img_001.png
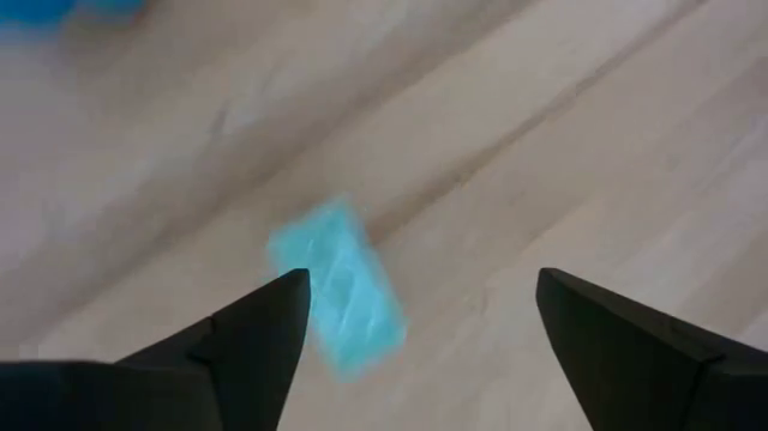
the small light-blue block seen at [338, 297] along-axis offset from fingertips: 41 millimeters
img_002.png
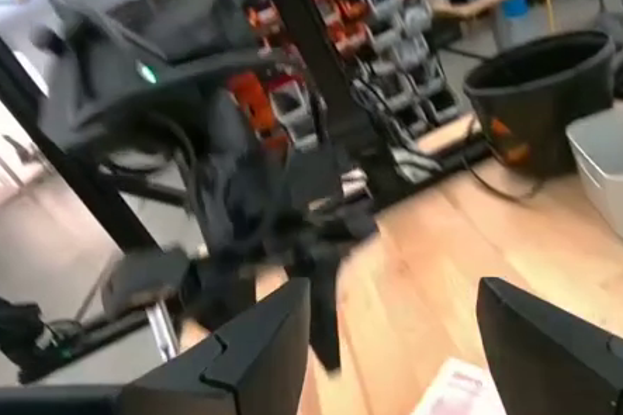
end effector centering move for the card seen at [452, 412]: right 68 millimeters, down 206 millimeters
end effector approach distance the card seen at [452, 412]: 177 millimeters
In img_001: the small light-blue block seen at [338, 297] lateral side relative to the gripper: left
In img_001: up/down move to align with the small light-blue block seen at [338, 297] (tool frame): down 30 millimeters
